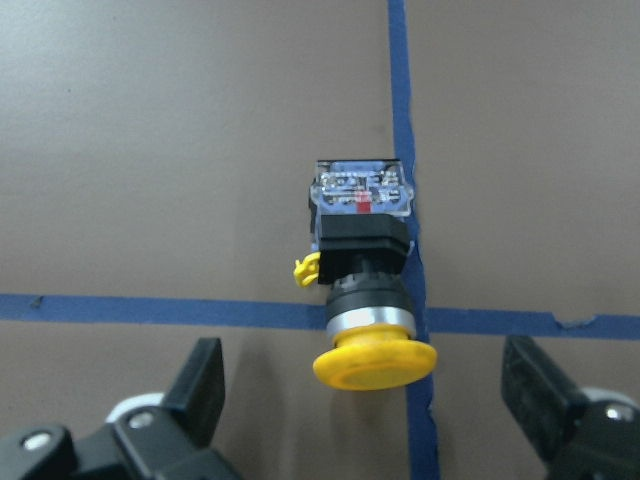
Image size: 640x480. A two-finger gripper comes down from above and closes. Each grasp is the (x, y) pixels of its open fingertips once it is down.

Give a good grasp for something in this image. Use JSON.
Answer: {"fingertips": [[264, 276], [426, 269]]}

